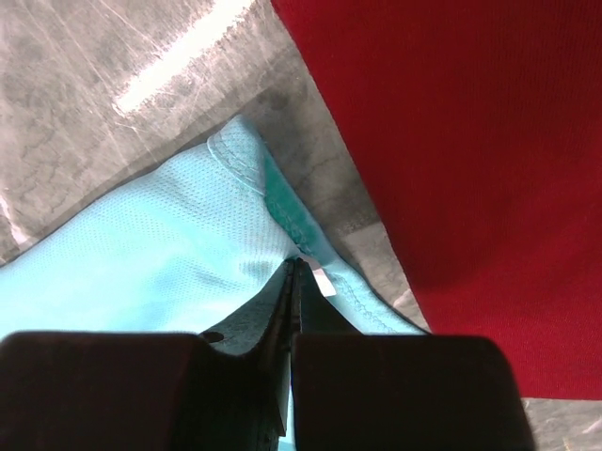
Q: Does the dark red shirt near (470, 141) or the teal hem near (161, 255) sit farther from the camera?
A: teal hem
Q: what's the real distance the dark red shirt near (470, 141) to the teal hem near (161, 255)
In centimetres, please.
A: 12.9
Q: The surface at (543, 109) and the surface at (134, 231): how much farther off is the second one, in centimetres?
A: 6.5
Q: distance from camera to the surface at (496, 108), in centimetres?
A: 8.7
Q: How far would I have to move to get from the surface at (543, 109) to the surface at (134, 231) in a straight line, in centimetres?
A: 14.5
